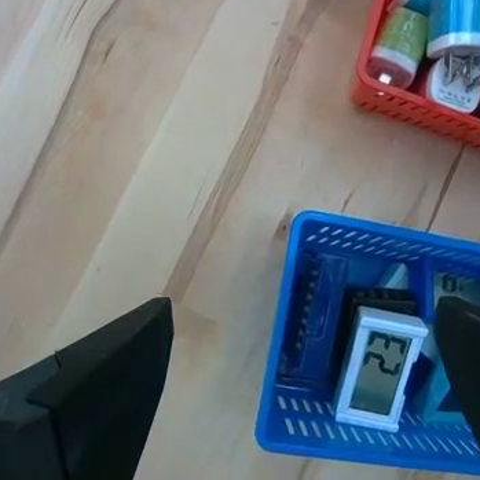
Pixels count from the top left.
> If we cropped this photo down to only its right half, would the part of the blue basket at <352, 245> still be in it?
Yes
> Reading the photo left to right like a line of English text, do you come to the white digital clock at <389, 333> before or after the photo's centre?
After
